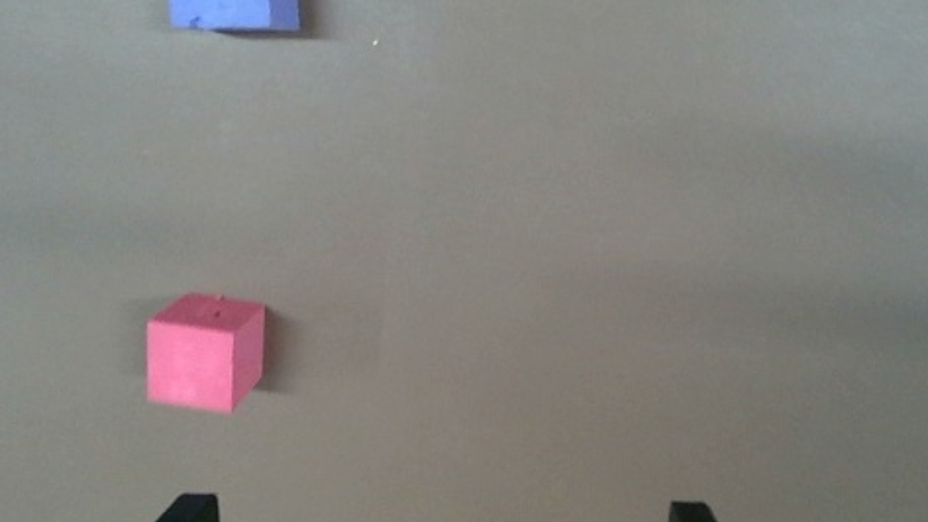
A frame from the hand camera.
Operator: Starting from the middle of the photo, should the arm slide right or left to avoid the red-pink cube seen at x=205, y=344?
Robot: right
Operator: Would turning the camera right swing it away from or toward the red-pink cube seen at x=205, y=344?
Robot: away from
